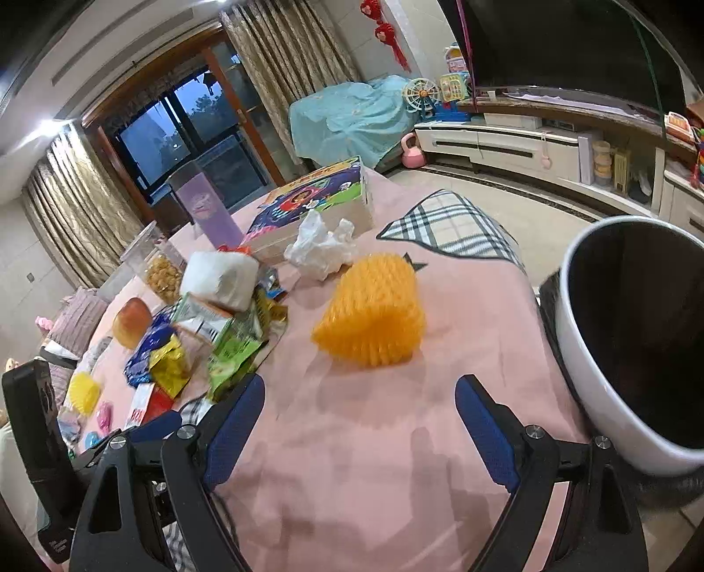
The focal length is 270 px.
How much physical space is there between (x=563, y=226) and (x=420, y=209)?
0.94 m

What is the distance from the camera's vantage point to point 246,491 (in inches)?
5.58

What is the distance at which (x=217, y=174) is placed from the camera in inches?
124.02

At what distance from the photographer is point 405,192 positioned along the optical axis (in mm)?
373

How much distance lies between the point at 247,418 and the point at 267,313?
0.15 m

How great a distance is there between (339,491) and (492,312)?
0.489 feet

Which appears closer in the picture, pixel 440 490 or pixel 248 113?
pixel 440 490

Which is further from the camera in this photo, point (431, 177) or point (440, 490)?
point (431, 177)

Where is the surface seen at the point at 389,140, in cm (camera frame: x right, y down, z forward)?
(21.2, -108.1, 157.0)

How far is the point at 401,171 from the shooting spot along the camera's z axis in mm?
1776

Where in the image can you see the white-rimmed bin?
(585, 352)

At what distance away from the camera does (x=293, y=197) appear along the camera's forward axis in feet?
1.25

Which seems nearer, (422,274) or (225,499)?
(225,499)

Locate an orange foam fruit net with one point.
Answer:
(374,308)

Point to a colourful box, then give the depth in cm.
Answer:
(317, 198), 34.0 cm

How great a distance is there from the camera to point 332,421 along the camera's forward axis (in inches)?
6.42

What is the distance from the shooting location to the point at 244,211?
64.2 centimetres

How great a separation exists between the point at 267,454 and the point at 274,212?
322 mm

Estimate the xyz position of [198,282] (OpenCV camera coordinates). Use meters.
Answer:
(-0.146, -0.018, 0.217)

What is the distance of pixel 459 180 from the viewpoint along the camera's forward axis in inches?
54.63
